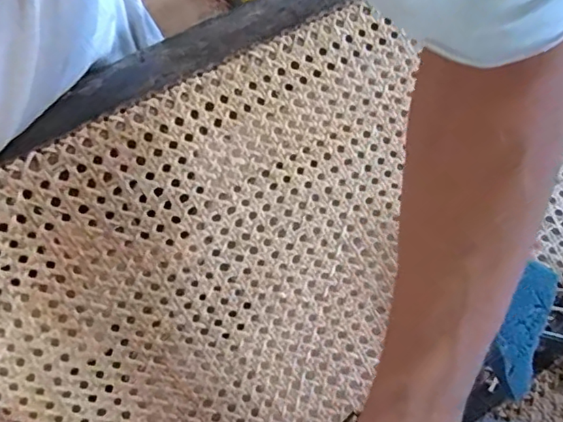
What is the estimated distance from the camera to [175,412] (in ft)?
1.283

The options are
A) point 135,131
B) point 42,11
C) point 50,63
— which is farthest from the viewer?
point 135,131

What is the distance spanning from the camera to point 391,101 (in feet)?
1.428

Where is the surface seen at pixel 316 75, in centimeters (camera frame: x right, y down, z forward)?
(2.9, -10.8, 42.6)

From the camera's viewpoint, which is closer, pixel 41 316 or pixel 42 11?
pixel 42 11

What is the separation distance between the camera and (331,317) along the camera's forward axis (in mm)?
414

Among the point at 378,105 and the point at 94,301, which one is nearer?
the point at 94,301

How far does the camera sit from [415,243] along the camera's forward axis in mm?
265

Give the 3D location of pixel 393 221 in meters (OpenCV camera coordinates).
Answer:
(0.093, 0.009, 0.429)

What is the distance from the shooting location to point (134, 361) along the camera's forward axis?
0.391m

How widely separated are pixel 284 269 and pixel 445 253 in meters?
0.181

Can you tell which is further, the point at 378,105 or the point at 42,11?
the point at 378,105

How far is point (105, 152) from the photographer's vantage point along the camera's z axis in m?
0.393

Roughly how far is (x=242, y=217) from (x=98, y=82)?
14.8cm

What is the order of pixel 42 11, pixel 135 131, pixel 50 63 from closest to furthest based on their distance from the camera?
pixel 42 11
pixel 50 63
pixel 135 131

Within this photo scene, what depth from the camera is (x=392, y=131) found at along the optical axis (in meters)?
0.435

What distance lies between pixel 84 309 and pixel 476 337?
27.1 centimetres

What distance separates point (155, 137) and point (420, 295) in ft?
0.763

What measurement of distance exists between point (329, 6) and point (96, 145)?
0.214 meters

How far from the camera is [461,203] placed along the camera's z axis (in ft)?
0.782

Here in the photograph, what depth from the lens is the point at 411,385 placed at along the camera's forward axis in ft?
0.870

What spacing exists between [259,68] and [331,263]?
0.531 feet

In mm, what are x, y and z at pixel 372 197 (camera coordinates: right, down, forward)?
(74, -11, 428)
